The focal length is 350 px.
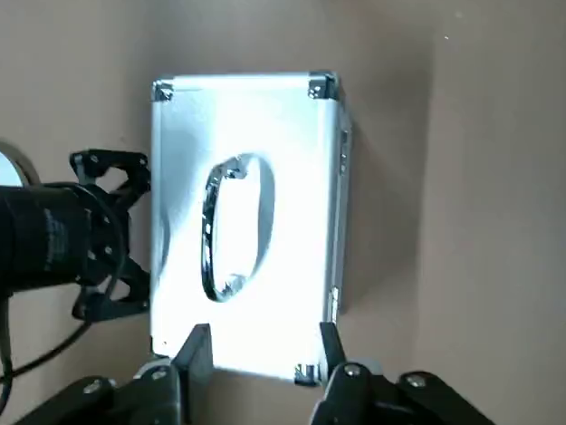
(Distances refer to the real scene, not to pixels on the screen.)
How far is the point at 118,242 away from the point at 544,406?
47.2 centimetres

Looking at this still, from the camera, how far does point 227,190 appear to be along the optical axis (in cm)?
27.9

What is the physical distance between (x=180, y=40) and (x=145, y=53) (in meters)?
0.05

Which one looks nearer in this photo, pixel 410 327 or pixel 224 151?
pixel 224 151

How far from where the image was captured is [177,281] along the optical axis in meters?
0.29

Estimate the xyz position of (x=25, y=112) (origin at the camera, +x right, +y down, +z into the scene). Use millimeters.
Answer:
(-379, -147, 517)

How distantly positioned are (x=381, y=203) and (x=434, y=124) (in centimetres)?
10.4

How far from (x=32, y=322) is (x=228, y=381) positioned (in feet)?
1.09

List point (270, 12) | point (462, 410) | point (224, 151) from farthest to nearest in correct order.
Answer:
1. point (270, 12)
2. point (224, 151)
3. point (462, 410)

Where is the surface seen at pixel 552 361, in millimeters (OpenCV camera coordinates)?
(293, 161, 374)

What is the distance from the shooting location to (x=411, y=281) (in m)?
0.40

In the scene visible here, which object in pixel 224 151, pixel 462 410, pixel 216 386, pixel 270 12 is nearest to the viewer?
pixel 462 410

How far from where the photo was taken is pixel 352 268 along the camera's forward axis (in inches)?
16.48

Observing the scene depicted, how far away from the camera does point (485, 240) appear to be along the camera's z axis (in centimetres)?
38.1

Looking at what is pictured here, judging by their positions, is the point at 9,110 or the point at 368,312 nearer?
the point at 368,312

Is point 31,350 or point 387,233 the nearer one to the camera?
point 387,233

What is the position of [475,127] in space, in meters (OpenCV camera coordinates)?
(0.209, -0.092, 0.375)

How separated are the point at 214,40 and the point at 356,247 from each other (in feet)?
1.02

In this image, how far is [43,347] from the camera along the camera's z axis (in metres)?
0.55

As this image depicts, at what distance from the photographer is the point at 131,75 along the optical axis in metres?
0.47

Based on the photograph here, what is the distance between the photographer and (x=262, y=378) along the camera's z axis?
457 millimetres

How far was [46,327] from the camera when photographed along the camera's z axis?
0.54m

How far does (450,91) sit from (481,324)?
10.33 inches
